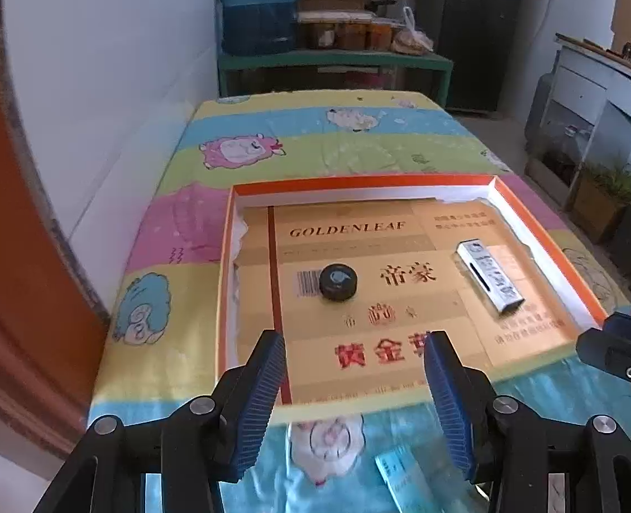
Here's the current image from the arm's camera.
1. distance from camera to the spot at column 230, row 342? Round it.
23 cm
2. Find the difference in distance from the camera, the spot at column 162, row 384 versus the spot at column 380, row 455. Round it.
3 cm
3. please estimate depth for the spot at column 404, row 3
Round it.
170 cm
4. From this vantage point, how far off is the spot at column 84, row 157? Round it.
23 cm
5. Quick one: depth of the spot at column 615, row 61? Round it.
75 cm
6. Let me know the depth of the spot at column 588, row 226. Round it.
111 cm
